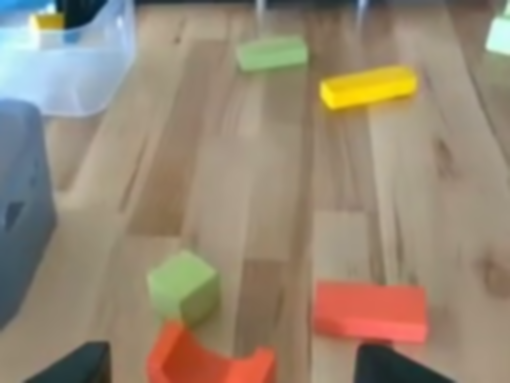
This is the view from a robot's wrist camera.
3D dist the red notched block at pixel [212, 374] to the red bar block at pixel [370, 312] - 94 mm.
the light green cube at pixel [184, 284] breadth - 44 mm.
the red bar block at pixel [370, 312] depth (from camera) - 334 mm.
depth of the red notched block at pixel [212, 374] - 318 mm.
